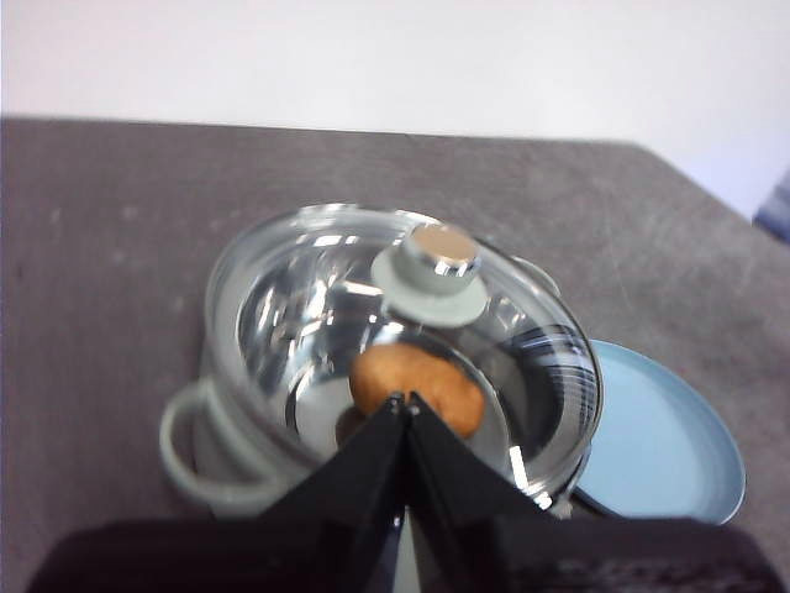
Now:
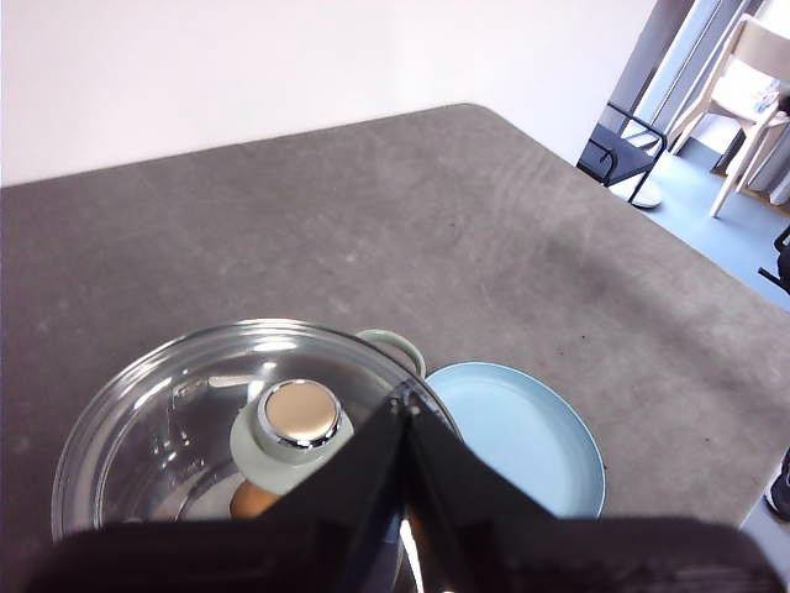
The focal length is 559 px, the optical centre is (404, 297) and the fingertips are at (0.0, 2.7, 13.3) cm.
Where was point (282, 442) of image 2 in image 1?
[423, 263]
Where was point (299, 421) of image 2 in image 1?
[441, 250]
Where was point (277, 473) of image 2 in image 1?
[412, 298]
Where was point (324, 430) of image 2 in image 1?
[461, 262]
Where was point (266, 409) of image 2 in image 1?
[412, 235]
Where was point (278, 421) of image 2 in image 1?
[423, 243]
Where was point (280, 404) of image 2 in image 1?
[426, 236]
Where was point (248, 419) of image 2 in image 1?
[391, 256]
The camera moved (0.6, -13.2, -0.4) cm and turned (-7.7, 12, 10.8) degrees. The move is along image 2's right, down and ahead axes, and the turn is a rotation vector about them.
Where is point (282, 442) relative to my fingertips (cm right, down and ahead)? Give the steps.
Same point in image 1: (423, 263)
Lens distortion: small
Without the rotation = (423, 263) rotated by (7.7, -12, -10.8) degrees = (290, 194)
Disparity in y = 194 - 442 = -248 px
Pixels from centre = 194 - 297 = -103 px
Depth = (focal length · move down - pixels from centre · move ahead) / disparity = (559 · (-13.2) - (-103) · (-0.4)) / (-248) = (-7378.8 - 41.2) / (-248) = -7420 / (-248) = 29.9 cm
Right of the camera = (x - centre x) · depth / focal length = (282 - 404) · 29.9 / 559 = -6.5 cm
Down from the camera = (y - centre y) · depth / focal length = (442 - 297) · 29.9 / 559 = 7.8 cm
From the fingertips = (right, down, depth) - fingertips = (-6.5, 7.8, 29.9) - (0.0, 2.7, 13.3) = (-6.5, 5.1, 16.6) cm
Between the fingers? no
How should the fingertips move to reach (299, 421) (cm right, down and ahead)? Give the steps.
Same point in image 1: (441, 250)
Lens distortion: small
Without the rotation = (441, 250) rotated by (7.7, -12, -10.8) degrees = (306, 177)
Disparity in y = 177 - 421 = -244 px
Pixels from centre = 177 - 297 = -120 px
Depth = (focal length · move down - pixels from centre · move ahead) / disparity = (559 · (-13.2) - (-120) · (-0.4)) / (-244) = (-7378.8 - 48) / (-244) = -7426.8 / (-244) = 30.4 cm
Right of the camera = (x - centre x) · depth / focal length = (299 - 404) · 30.4 / 559 = -5.7 cm
Down from the camera = (y - centre y) · depth / focal length = (421 - 297) · 30.4 / 559 = 6.7 cm
From the fingertips = (right, down, depth) - fingertips = (-5.7, 6.7, 30.4) - (0.0, 2.7, 13.3) = (-5.7, 4.0, 17.1) cm
Between the fingers? no
